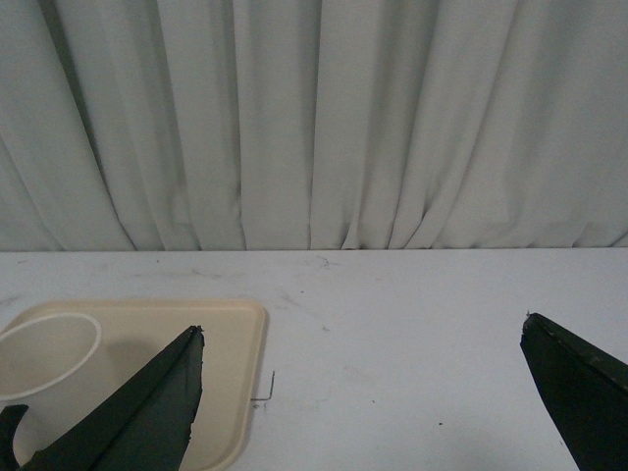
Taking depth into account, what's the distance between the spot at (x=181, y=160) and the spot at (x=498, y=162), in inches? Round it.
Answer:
17 in
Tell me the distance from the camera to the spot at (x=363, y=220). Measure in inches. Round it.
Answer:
23 in
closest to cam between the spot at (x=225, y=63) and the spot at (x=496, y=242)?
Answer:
The spot at (x=225, y=63)
